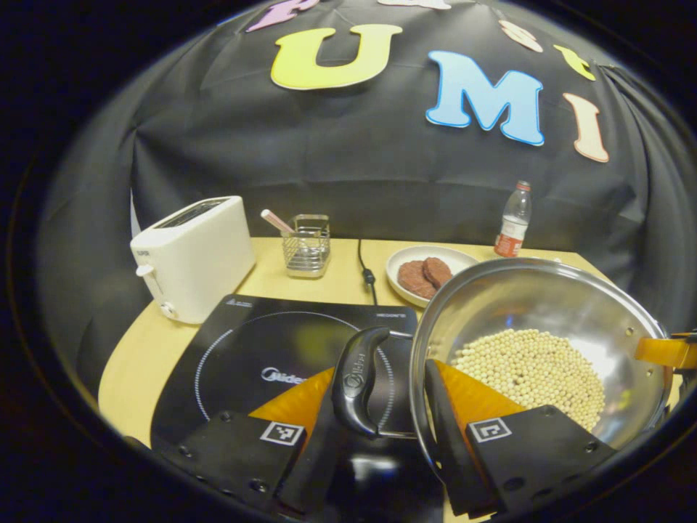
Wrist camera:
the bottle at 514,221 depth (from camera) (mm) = 399
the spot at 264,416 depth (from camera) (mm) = 76
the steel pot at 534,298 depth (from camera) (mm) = 185
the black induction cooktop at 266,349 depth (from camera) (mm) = 232
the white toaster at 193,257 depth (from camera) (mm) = 295
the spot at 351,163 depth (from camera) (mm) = 516
